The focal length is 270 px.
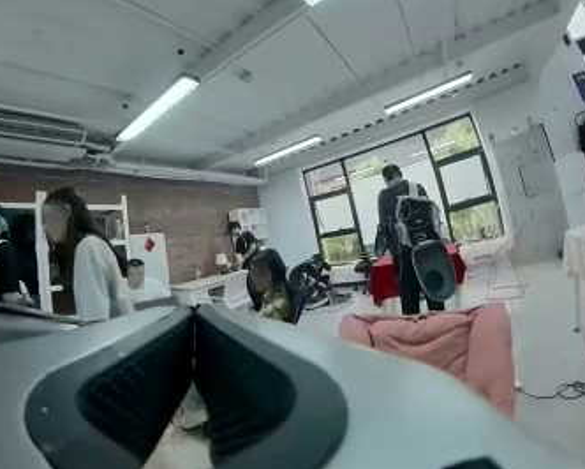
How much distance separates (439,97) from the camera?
4336 mm

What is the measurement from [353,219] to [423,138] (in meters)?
2.033

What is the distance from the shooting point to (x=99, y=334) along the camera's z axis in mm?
70

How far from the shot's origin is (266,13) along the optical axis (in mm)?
1555

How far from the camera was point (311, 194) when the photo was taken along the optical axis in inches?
231.41

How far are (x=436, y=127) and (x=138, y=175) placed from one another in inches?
208.32

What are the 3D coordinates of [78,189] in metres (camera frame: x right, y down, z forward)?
(-2.818, -0.502, 2.725)

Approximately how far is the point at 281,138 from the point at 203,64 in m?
2.232

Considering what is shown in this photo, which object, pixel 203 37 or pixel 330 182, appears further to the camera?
pixel 330 182

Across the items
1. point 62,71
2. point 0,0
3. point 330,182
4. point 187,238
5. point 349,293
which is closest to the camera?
point 0,0

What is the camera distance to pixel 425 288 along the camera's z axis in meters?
2.183

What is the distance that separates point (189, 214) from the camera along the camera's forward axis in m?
4.439

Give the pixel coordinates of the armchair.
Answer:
[439,337]

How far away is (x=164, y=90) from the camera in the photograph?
1.731 meters

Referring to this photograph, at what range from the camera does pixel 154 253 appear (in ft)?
10.267

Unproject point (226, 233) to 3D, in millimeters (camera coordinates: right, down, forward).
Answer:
(-1280, 5, 5167)

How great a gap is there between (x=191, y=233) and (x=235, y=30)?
3456mm

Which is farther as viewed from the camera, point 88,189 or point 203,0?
point 88,189
